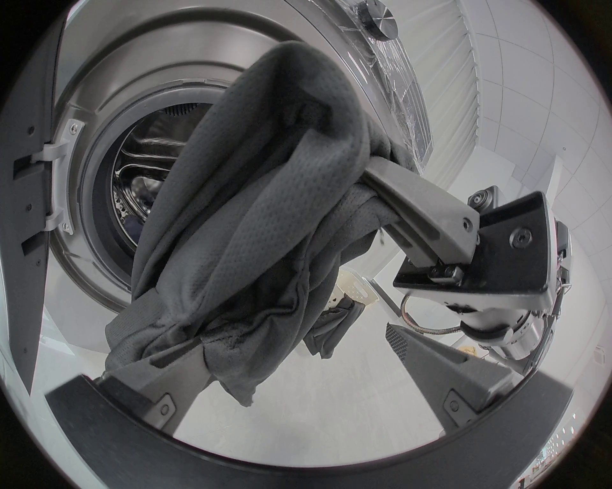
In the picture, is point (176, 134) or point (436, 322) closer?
point (176, 134)

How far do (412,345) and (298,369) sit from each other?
2.301 feet

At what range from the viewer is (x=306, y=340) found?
2.053ft

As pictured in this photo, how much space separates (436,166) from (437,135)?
0.382 meters

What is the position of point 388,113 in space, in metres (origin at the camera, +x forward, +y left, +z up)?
(0.177, -0.115, 0.181)

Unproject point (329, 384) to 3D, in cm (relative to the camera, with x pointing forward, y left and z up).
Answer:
(59.2, -10.8, -62.4)

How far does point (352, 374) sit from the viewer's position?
70.8 cm

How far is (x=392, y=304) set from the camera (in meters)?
2.074

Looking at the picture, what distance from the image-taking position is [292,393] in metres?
0.474

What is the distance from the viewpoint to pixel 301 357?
0.644 metres

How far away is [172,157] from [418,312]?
2.788 meters

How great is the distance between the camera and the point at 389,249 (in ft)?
6.448

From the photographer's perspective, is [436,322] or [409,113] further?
[436,322]

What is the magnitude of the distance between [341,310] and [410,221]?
0.579 meters

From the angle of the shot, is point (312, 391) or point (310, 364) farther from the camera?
point (310, 364)

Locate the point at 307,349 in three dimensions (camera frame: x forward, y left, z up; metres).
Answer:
(0.703, -0.008, -0.498)

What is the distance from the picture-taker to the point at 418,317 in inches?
76.45

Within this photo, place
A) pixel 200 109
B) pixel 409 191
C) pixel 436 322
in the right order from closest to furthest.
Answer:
1. pixel 409 191
2. pixel 200 109
3. pixel 436 322

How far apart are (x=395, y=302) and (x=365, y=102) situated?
8.086 feet

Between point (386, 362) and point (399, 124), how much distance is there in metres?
1.371

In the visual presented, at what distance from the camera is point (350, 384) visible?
2.126 feet

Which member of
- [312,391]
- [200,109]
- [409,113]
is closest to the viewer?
[409,113]

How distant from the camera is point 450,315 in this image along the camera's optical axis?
1630 mm
